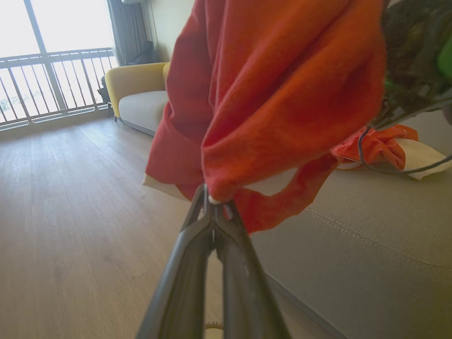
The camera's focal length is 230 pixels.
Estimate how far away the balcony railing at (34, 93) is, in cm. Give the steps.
Physical span ≈ 74.2 cm
Endpoints: (30, 55), (37, 117)
Apparent span = √((37 - 30)² + (117 - 55)²) = 62 px
Distance = focal length · physical span / apparent span = 230 · 74.2 / 62 = 275.3 cm
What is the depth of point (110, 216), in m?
1.093
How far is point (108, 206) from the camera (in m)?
1.172
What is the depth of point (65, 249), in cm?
91.5
